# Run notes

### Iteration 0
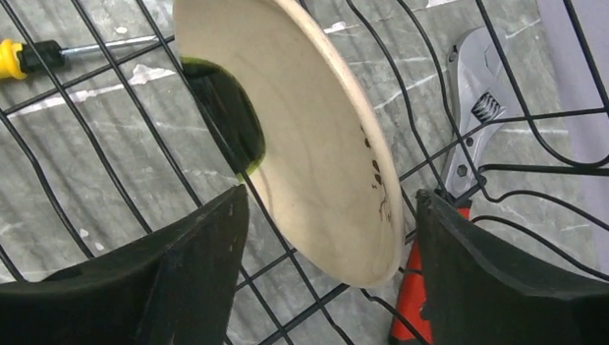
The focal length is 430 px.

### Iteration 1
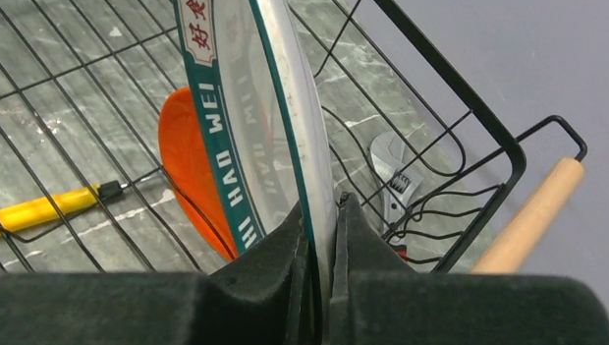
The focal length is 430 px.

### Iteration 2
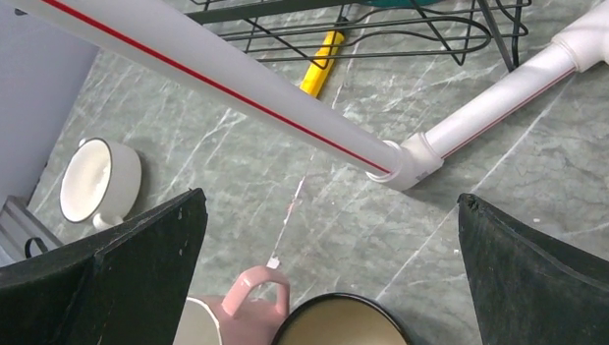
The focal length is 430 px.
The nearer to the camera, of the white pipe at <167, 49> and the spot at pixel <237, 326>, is the white pipe at <167, 49>.
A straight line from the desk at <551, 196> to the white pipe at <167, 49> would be 27 cm long.
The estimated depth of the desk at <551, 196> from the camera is 29 cm.
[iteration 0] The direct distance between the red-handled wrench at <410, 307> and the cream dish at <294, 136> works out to 15 cm.
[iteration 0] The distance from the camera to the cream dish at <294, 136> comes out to 20 cm.
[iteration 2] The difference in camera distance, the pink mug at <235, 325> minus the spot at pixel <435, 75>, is -6 cm.
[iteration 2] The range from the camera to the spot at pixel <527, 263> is 9 cm.
